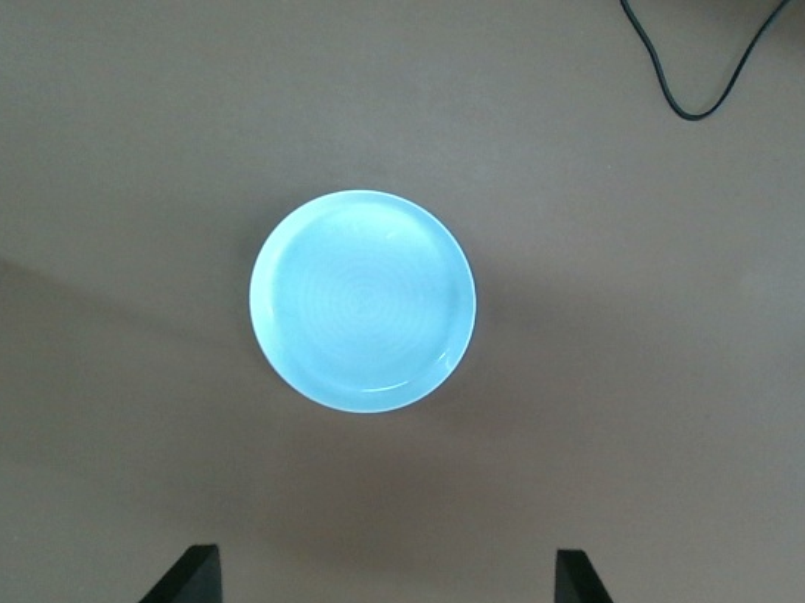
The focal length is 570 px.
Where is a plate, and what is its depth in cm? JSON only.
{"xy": [363, 295], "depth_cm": 47.9}
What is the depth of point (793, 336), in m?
0.494
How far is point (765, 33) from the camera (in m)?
0.434
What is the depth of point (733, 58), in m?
0.437
